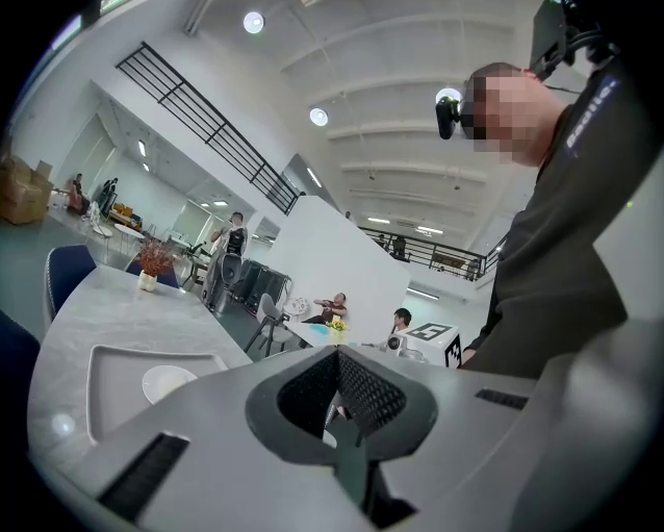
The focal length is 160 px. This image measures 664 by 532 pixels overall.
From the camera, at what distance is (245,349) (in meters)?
1.556

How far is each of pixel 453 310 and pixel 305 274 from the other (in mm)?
4190

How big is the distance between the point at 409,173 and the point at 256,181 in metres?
4.663

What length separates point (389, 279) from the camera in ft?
9.156

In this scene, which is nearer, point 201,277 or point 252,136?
point 201,277

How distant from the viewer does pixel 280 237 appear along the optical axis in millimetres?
4270

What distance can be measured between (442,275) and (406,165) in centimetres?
356.8

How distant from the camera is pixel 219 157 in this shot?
8.871ft

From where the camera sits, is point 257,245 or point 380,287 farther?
point 257,245

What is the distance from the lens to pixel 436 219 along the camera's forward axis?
17.729 feet

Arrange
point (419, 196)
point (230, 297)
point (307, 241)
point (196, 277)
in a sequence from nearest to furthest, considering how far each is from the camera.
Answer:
point (196, 277) → point (230, 297) → point (307, 241) → point (419, 196)

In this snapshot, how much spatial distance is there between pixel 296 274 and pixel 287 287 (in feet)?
1.219

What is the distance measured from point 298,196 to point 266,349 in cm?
451.2

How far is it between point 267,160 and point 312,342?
465.8 cm

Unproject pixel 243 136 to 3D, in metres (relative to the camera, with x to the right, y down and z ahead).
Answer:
(-2.180, -3.151, 2.923)

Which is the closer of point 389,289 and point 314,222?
point 389,289

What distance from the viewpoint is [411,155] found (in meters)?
3.923

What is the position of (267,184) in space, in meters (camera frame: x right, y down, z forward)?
(-1.809, -2.294, 4.003)

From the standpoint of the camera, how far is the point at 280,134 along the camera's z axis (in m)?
3.721

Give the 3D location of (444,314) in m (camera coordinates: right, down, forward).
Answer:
(3.201, 1.392, 3.795)

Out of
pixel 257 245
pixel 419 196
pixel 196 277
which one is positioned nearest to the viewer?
pixel 196 277

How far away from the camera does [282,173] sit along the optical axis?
4.392 m

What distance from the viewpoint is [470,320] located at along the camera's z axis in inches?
135.34
